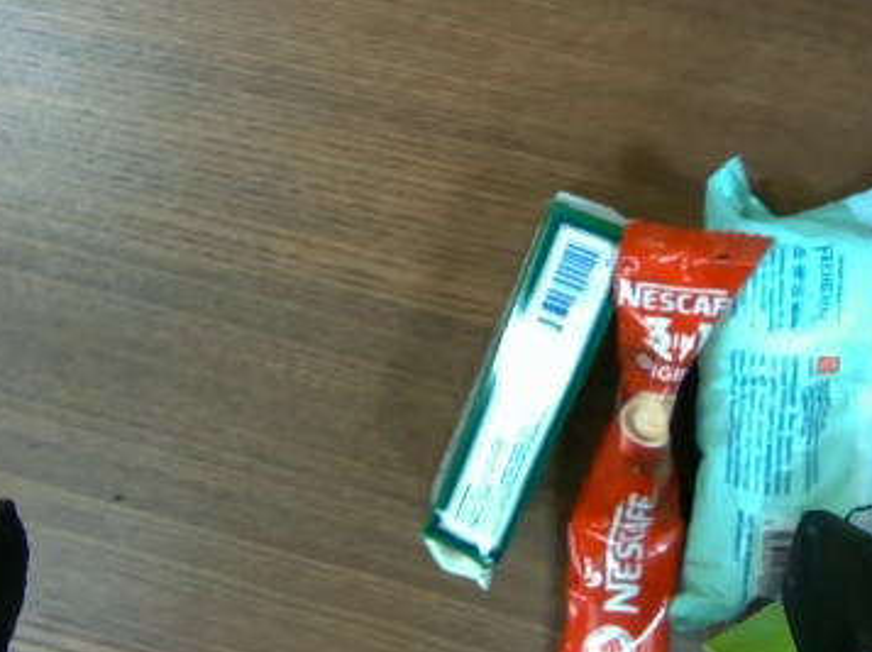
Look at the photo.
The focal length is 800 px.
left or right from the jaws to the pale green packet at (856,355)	right
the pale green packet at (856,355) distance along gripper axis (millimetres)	93
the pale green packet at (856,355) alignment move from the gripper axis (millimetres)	109 right, 30 down
